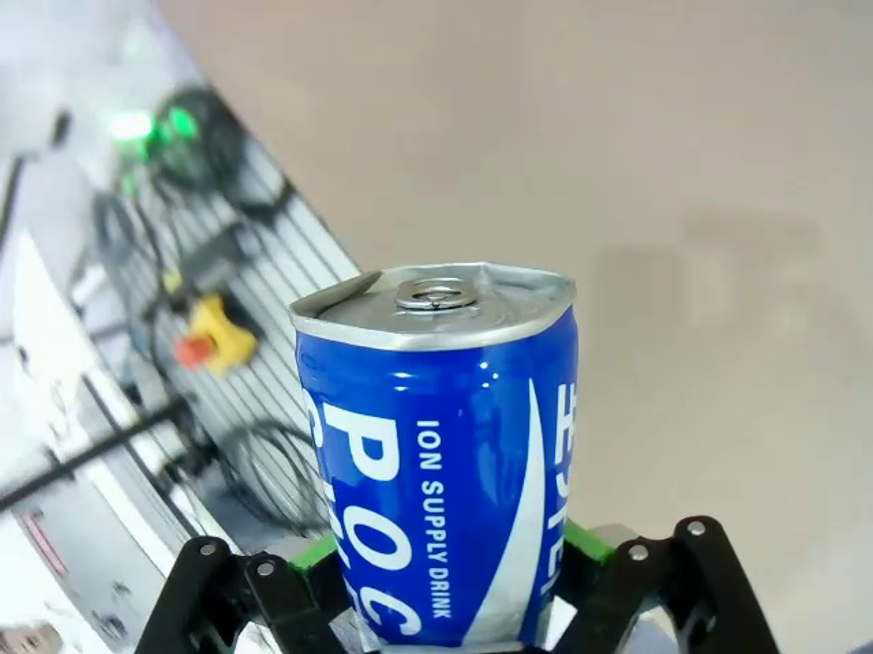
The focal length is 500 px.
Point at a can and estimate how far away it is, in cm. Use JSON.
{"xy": [438, 368], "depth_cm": 7.4}
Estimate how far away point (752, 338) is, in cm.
25.6
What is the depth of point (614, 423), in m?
0.312
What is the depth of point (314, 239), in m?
0.543
